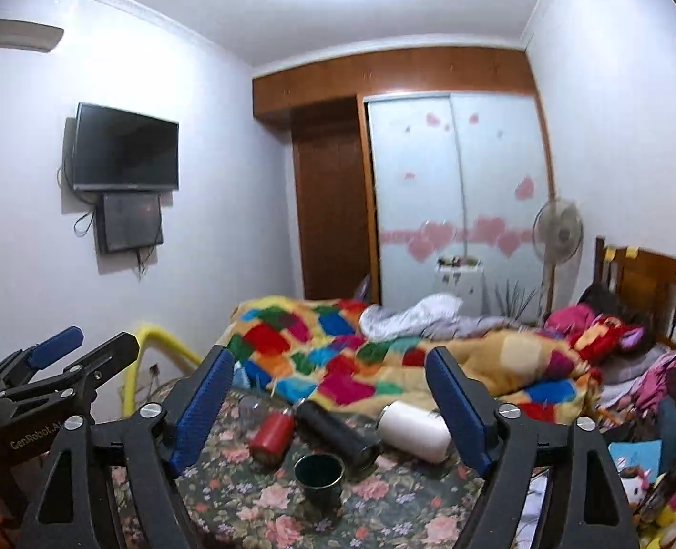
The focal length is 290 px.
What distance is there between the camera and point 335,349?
1099mm

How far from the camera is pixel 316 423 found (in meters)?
0.504

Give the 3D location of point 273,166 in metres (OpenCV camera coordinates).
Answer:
(-0.656, -1.124, 2.864)

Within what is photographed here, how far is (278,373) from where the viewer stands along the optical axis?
0.912 metres

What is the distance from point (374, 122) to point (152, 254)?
6.317 ft

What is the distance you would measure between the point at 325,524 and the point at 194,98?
232.9 cm

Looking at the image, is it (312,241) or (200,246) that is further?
(312,241)

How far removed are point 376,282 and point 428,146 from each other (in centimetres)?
119.3

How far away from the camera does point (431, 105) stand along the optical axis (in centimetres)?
202.3

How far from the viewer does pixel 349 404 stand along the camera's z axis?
749 mm

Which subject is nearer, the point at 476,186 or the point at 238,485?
the point at 238,485

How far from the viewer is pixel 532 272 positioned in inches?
78.79

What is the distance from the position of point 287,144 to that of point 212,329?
217.9 cm

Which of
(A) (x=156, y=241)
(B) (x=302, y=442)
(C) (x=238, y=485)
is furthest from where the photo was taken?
(A) (x=156, y=241)

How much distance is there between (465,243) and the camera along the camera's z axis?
215.9 centimetres

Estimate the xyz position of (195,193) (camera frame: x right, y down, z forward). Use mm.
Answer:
(-957, -549, 1780)

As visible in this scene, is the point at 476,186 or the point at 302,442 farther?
the point at 476,186

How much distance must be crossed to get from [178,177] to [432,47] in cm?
224.3

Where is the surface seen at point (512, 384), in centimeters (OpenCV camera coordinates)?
(49.6, 30.9, 68.5)

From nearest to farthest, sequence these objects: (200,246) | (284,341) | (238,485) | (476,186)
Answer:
(238,485)
(284,341)
(200,246)
(476,186)

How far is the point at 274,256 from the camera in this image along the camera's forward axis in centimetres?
288.3

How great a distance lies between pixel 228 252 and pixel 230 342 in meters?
1.255

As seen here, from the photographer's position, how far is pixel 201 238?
1.863m
